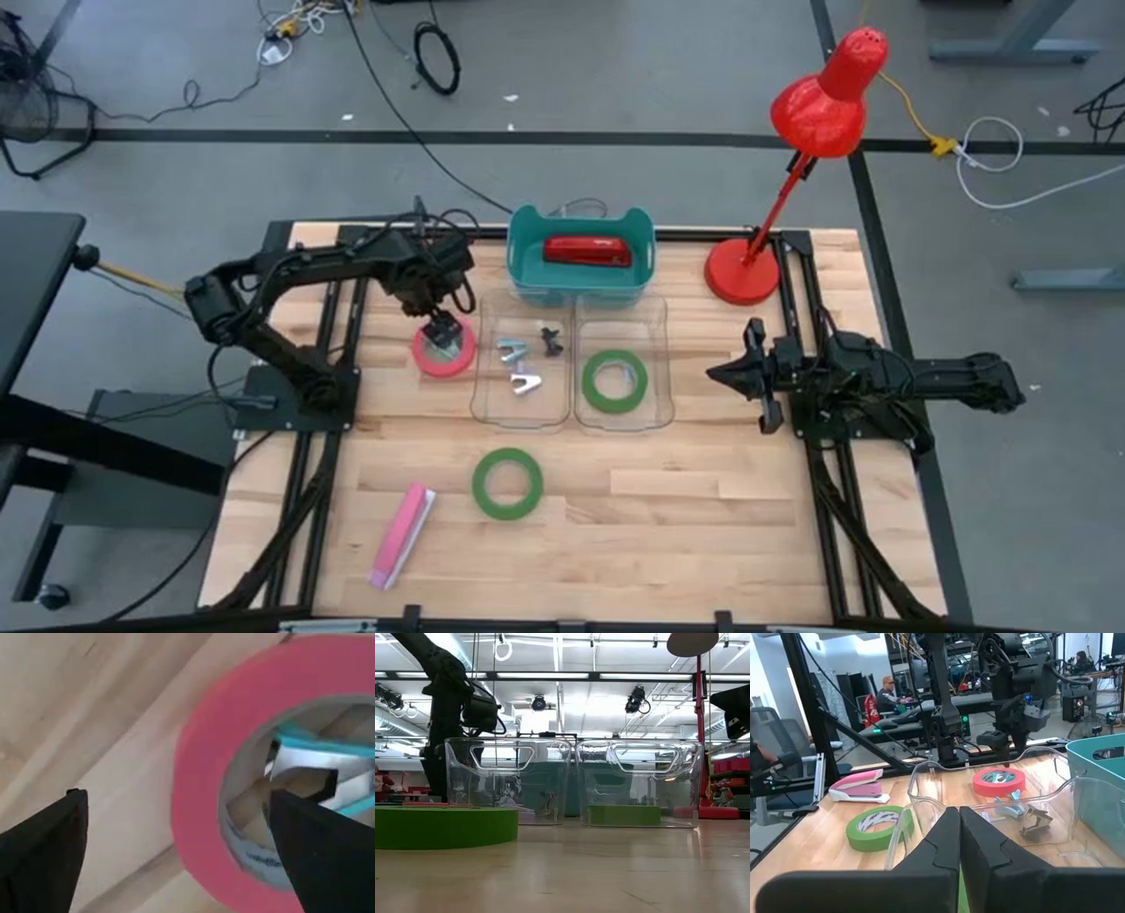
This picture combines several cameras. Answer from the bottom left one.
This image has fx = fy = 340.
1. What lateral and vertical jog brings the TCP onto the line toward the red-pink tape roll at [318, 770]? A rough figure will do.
55 mm right / 1 mm up
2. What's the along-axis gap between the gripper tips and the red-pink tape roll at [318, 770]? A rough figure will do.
27 mm
